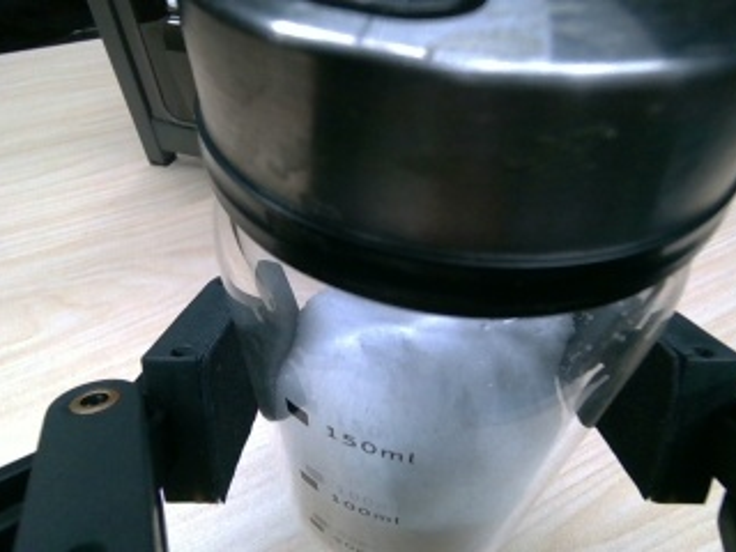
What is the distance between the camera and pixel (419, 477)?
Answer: About 69 mm.
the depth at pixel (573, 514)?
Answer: About 153 mm.
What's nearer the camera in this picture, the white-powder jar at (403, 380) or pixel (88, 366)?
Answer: The white-powder jar at (403, 380).
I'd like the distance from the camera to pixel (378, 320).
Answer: About 55 mm.
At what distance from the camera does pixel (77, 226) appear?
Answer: About 251 mm.
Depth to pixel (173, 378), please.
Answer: About 73 mm.
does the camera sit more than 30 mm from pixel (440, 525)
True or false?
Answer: True.
